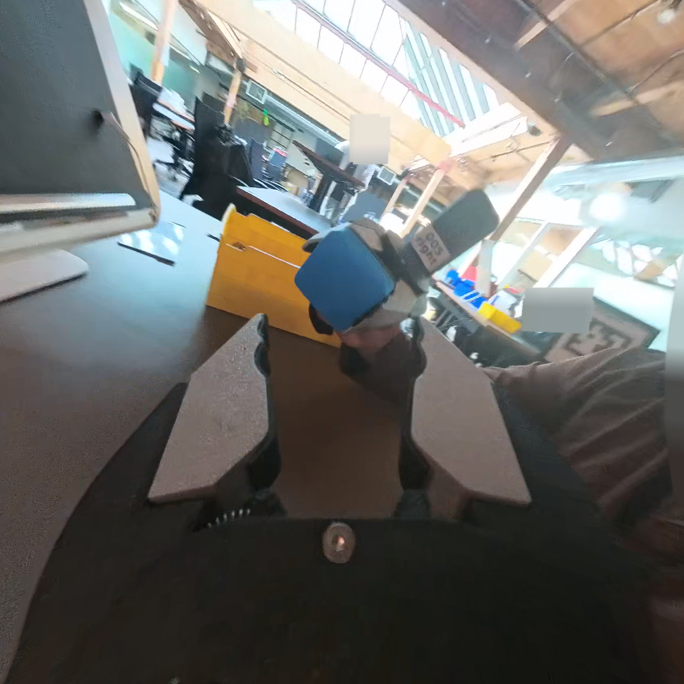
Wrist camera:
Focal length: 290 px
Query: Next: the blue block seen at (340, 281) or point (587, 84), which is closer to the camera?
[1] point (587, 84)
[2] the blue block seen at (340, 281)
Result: 2
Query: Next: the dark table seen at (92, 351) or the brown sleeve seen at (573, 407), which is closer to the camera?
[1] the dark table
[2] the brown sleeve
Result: 1
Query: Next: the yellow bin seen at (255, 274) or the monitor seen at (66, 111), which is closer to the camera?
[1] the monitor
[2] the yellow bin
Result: 1
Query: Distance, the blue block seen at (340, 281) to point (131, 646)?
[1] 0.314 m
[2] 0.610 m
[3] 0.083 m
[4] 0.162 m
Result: 4
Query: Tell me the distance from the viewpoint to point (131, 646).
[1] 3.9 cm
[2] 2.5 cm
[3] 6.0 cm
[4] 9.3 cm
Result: 1
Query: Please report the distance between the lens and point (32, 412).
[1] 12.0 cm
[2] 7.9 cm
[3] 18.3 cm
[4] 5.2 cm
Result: 3
